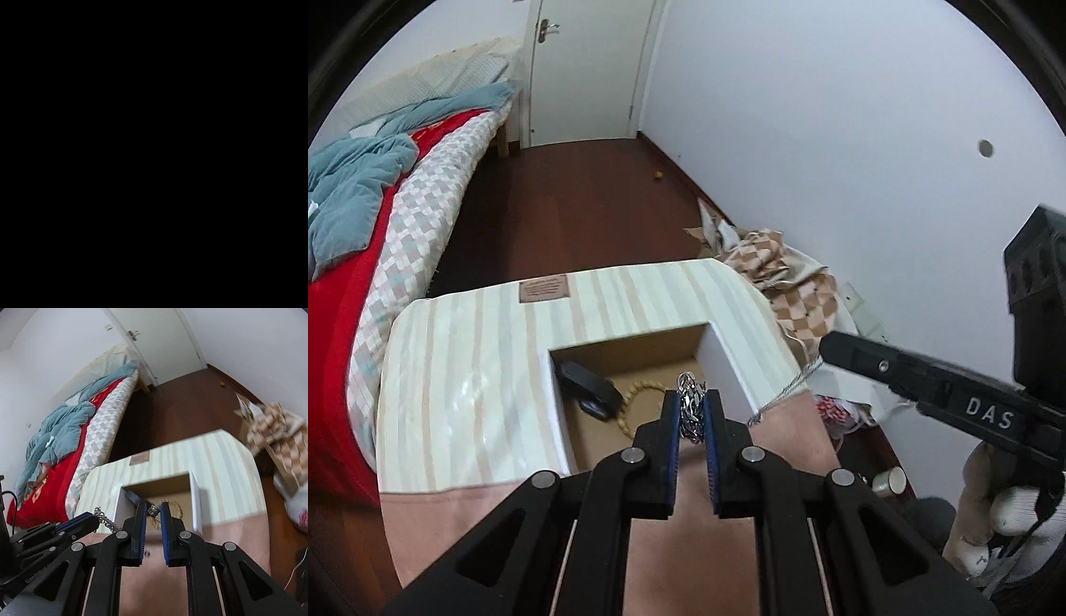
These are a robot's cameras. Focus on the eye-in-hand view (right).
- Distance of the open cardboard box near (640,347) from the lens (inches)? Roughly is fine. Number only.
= 12
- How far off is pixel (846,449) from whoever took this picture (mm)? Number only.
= 770
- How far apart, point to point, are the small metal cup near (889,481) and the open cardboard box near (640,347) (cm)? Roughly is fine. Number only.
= 87
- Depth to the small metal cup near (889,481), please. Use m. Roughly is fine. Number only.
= 0.63
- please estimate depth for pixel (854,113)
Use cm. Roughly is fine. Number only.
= 60
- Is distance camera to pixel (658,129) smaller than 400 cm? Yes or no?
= yes
